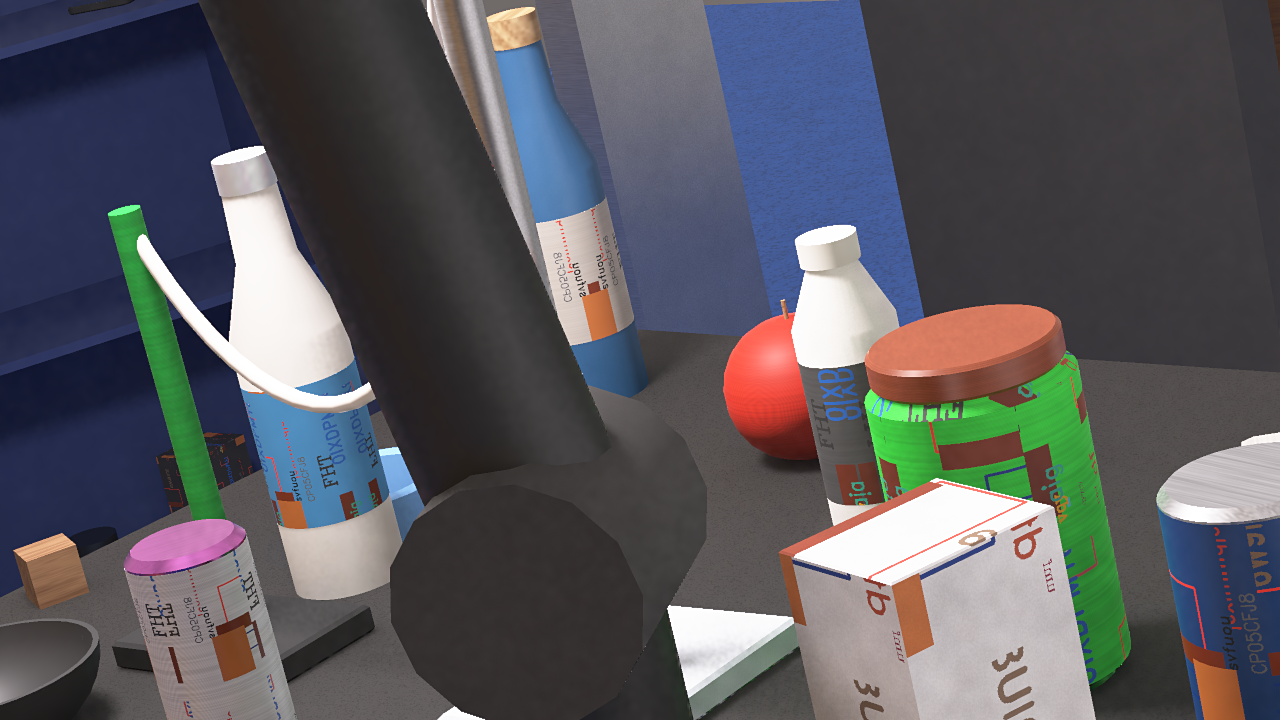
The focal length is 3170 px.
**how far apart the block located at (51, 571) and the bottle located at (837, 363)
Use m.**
distance from the block located at (51, 571) to the bottle located at (837, 363) is roughly 0.47 m

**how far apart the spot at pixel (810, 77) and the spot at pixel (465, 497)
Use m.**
distance from the spot at pixel (810, 77) to the spot at pixel (465, 497) is roughly 5.77 m

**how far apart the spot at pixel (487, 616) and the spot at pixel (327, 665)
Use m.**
distance from the spot at pixel (487, 616) to the spot at pixel (327, 665) is roughly 0.43 m

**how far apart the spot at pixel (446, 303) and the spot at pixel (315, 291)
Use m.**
distance from the spot at pixel (446, 303) to the spot at pixel (315, 291) is roughly 0.50 m

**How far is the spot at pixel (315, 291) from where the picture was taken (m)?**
The z-distance from the camera to the spot at pixel (315, 291) is 1.60 m.

